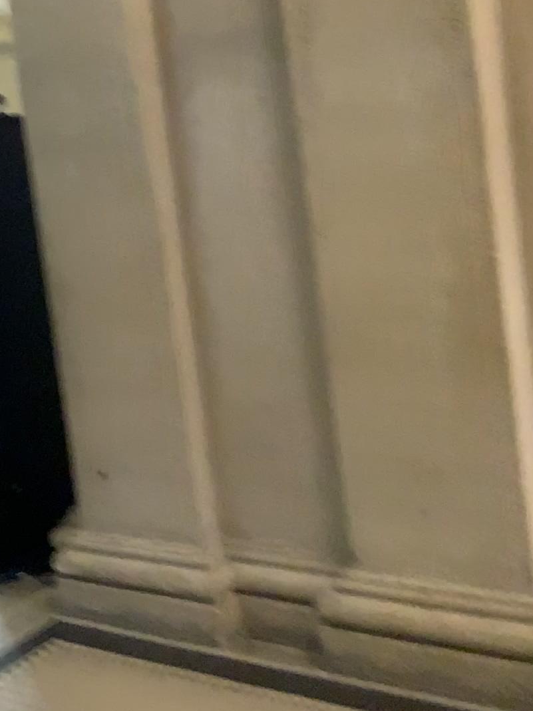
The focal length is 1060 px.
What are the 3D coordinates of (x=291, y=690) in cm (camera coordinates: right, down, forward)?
(7, 95, 314)

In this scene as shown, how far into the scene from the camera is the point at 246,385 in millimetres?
3353

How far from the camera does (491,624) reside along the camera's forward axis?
2.91 m

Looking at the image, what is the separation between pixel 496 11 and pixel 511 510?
130 centimetres

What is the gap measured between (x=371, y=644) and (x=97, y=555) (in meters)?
1.05

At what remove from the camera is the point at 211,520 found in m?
3.53

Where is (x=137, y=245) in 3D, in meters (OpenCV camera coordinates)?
(-0.41, -0.35, 3.36)

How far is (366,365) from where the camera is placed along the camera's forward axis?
300 centimetres

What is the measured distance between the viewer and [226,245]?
3.28 m

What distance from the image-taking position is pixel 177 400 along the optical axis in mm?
3425

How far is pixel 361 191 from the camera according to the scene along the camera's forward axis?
2.89 metres

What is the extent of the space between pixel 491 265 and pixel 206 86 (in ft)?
3.45

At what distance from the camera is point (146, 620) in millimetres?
3521

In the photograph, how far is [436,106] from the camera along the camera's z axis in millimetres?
2702

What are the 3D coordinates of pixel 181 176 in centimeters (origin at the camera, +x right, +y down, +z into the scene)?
(-27, -57, 331)

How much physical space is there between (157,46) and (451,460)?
1533mm
